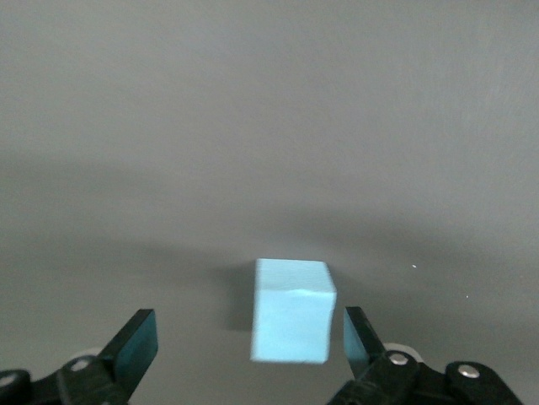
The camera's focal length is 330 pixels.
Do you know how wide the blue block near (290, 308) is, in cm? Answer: about 5.7cm
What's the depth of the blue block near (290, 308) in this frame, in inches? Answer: about 9.0in
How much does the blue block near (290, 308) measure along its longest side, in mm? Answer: about 83mm
